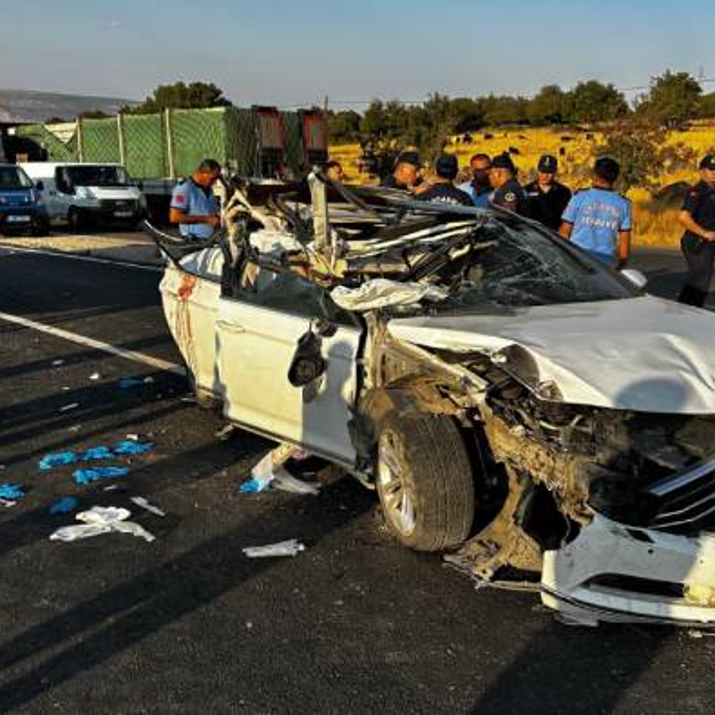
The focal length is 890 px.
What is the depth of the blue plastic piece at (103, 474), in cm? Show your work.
Endpoints: (73, 477), (127, 471)
True span: about 31.1 cm
Apparent span = sqrt((127 - 73)^2 + (477 - 471)^2) = 54 px
Distance from the camera = focal length * true span / apparent span = 890 * 31.1 / 54 = 512.6 cm
